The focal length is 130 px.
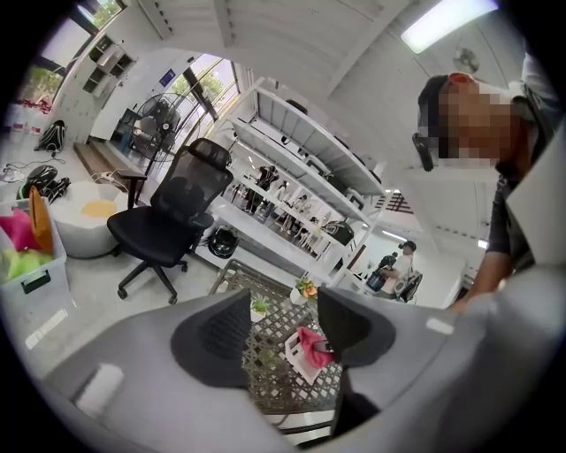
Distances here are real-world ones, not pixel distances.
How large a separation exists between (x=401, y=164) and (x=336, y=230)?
2029 mm

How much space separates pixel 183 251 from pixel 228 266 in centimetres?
40.4

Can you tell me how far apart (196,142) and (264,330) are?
50.22 inches

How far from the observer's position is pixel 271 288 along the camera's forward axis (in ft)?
2.048

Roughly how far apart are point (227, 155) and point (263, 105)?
888 mm

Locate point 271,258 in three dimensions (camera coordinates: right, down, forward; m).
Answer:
(-0.225, 0.517, 1.999)

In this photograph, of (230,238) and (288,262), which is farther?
(288,262)

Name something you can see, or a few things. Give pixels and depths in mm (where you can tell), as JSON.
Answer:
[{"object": "black office chair", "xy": [172, 218], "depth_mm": 842}, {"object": "calculator", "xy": [299, 361]}, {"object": "cloth", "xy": [309, 343], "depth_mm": 330}]

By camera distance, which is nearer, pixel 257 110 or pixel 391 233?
pixel 257 110

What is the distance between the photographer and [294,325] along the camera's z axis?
467mm

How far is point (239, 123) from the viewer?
3.290ft

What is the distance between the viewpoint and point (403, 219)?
141.03 inches

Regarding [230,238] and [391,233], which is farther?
[391,233]

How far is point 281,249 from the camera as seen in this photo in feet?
4.805

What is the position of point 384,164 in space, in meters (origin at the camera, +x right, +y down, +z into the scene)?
(1.675, -1.052, 1.857)

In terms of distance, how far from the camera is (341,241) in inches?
59.37

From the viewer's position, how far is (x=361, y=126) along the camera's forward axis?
1.668m

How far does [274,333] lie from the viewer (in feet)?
1.248
